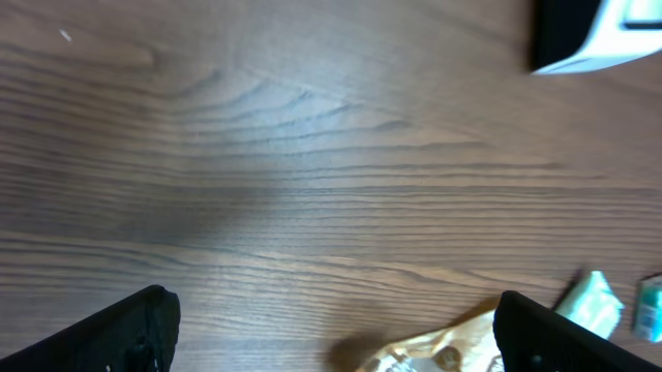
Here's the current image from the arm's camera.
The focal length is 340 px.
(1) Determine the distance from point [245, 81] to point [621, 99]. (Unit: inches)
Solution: 15.0
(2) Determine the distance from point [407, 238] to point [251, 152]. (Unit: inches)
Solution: 5.9
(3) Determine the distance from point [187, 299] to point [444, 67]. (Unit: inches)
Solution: 10.4
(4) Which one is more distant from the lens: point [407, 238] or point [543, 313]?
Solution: point [407, 238]
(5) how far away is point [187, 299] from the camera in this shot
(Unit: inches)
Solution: 9.4
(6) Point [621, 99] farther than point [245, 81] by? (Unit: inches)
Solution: 4.8
